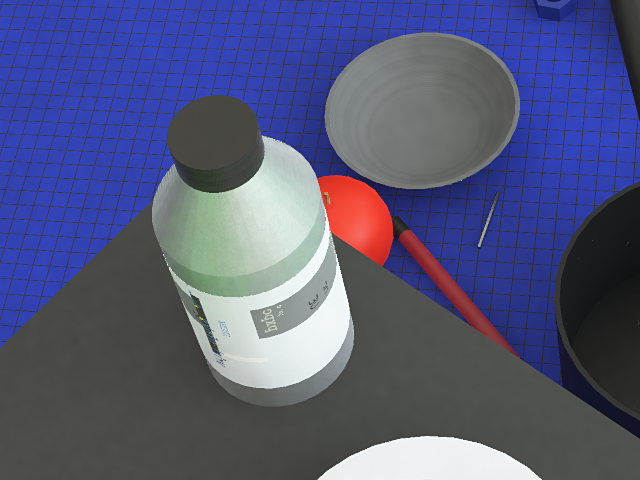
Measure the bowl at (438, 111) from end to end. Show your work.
Real size ≈ 12.6 cm
Endpoints: (325, 111), (519, 111)
Apparent size = 519 − 325 = 194 px
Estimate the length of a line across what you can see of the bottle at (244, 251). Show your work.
Real size ≈ 5.7 cm
Endpoints: (172, 276), (328, 224)
Apparent size = √((328 − 172)² + (276 − 224)²) = 164 px
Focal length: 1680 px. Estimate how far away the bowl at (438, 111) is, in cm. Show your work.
Depth = focal length × real size / apparent size = 1680 × 12.6 / 194 = 109.1 cm
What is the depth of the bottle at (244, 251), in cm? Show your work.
Depth = focal length × real size / apparent size = 1680 × 5.7 / 164 = 58.4 cm
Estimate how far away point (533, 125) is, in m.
1.102
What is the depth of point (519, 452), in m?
0.616
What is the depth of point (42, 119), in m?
1.163
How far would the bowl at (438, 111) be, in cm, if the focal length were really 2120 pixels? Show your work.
Depth = focal length × real size / apparent size = 2120 × 12.6 / 194 = 137.7 cm
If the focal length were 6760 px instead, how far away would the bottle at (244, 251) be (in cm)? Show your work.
Depth = focal length × real size / apparent size = 6760 × 5.7 / 164 = 235.0 cm
